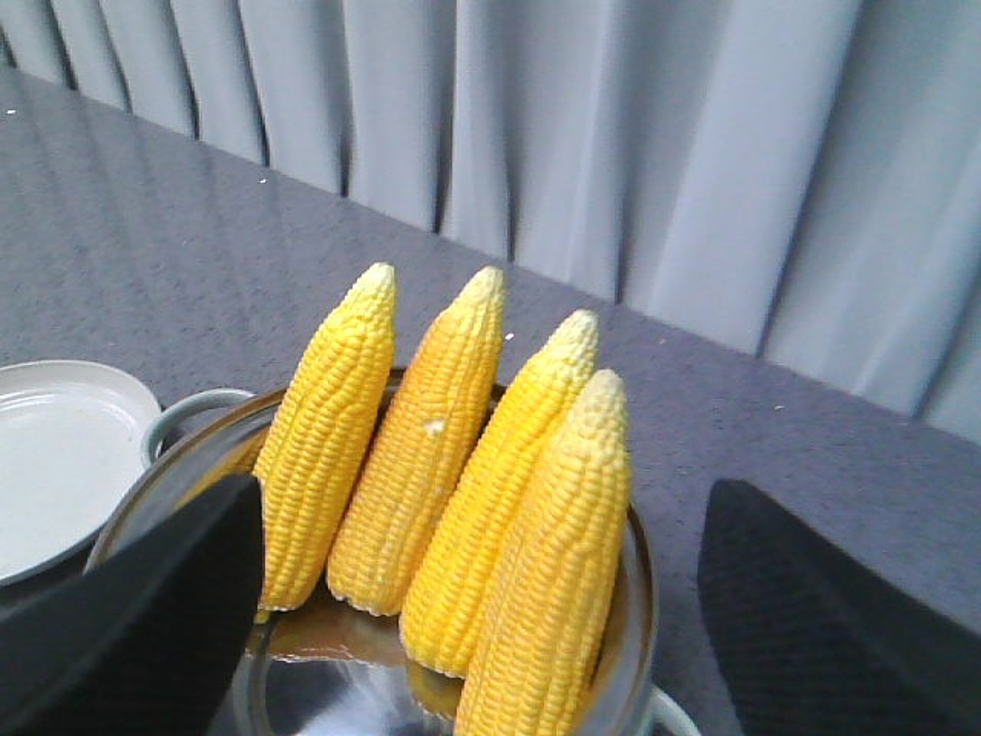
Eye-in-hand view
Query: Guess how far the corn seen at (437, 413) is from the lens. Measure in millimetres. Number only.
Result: 364
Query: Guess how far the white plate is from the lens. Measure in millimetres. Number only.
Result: 556
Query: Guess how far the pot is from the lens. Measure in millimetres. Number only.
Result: 373
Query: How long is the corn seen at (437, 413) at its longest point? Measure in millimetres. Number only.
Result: 179
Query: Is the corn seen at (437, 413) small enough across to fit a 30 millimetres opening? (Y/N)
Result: N.
